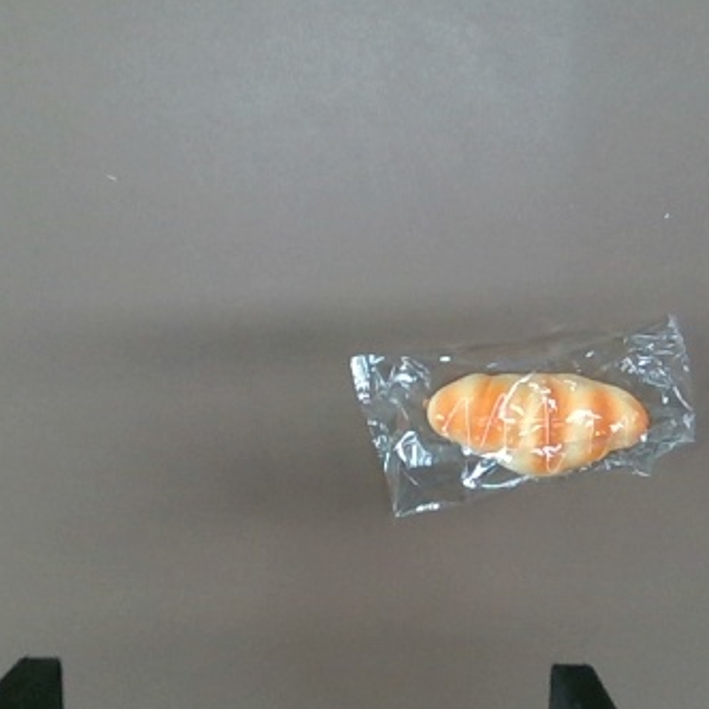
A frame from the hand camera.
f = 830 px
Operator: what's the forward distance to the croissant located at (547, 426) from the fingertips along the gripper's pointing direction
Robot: Estimated 32.8 centimeters.
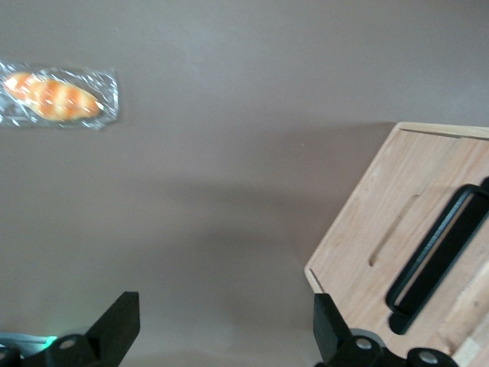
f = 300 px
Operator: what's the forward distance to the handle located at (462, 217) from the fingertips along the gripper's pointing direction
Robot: Estimated 16.0 centimeters.
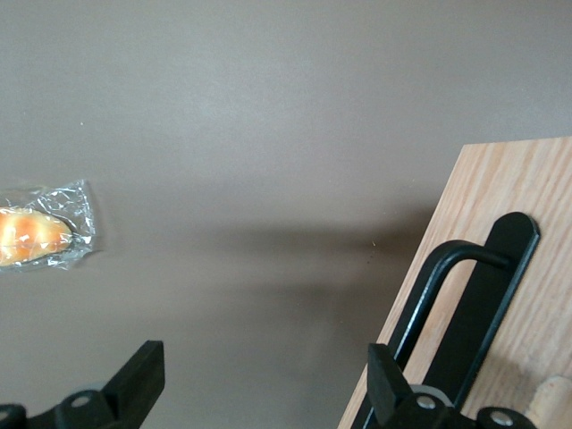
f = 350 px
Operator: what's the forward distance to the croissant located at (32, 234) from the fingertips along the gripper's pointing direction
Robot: Estimated 20.0 centimeters.
